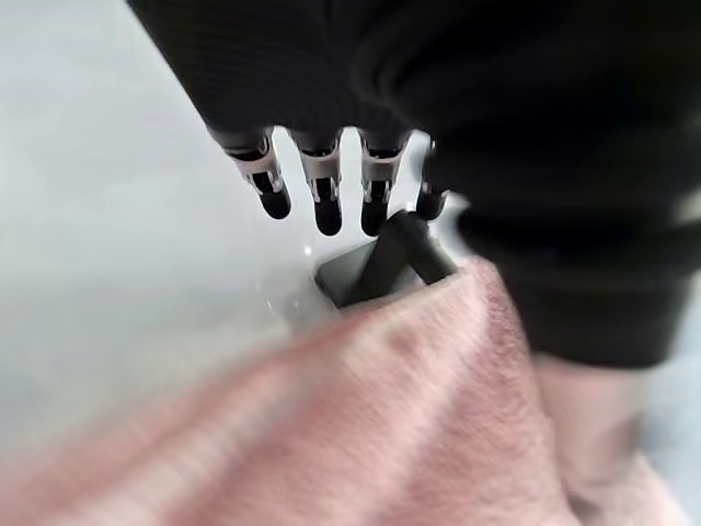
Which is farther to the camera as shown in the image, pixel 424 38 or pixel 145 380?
pixel 145 380

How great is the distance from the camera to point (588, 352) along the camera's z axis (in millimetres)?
83

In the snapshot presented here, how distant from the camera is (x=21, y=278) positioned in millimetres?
185

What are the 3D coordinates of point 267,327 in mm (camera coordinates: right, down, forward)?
(-58, 28, 219)

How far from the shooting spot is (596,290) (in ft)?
0.219

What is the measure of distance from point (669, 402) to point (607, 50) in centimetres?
31.2

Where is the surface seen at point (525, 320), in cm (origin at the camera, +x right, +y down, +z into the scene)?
(4.1, 0.9, 8.4)

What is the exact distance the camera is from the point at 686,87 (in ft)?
0.130

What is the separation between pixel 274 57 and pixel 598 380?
0.352 ft

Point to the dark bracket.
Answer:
[372, 264]

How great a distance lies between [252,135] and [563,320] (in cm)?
9.3

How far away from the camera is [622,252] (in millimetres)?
59

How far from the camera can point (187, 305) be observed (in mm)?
209

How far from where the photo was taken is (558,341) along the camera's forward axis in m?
0.083

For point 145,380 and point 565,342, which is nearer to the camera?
point 565,342

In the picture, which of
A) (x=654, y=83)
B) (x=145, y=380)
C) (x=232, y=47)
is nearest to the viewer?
(x=654, y=83)

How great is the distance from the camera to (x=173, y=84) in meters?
0.298

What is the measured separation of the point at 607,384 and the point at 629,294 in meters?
0.037
